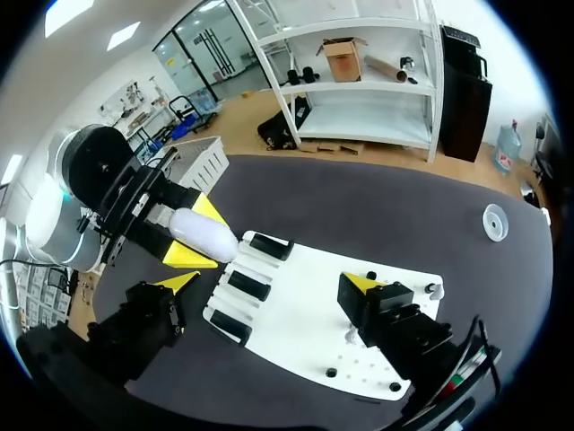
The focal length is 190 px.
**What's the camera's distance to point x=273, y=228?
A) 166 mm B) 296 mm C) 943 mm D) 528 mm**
B) 296 mm

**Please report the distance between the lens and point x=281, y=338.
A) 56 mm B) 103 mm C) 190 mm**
C) 190 mm

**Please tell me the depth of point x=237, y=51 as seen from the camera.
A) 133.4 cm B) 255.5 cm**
B) 255.5 cm

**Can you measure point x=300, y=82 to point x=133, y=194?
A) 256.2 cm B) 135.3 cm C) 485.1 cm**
B) 135.3 cm

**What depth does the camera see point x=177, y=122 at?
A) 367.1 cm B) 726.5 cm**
A) 367.1 cm

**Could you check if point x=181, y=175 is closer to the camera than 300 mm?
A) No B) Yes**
A) No

